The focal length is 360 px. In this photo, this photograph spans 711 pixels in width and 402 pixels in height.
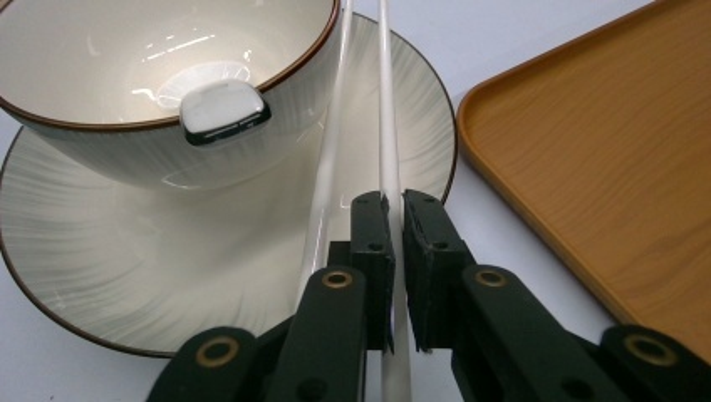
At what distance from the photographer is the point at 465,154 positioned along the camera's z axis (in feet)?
0.566

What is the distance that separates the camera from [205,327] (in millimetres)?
123

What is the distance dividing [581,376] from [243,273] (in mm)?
117

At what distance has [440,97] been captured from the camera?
155 mm

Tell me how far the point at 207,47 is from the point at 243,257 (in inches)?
3.40

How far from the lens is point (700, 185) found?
160 mm

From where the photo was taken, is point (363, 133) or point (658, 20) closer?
point (363, 133)

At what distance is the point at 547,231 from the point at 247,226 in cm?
12.1

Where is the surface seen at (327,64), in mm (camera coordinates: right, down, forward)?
(-8, -44, 117)

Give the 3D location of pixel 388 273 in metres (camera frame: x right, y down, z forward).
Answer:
(0.007, 0.016, 0.077)

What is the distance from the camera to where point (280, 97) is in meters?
0.102

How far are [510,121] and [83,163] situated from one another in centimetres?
17.7

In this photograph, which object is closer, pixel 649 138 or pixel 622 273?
pixel 622 273

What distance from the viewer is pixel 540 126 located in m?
0.179

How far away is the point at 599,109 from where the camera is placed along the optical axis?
184 millimetres

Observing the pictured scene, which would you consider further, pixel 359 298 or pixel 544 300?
pixel 544 300

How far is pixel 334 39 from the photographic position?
0.114 m
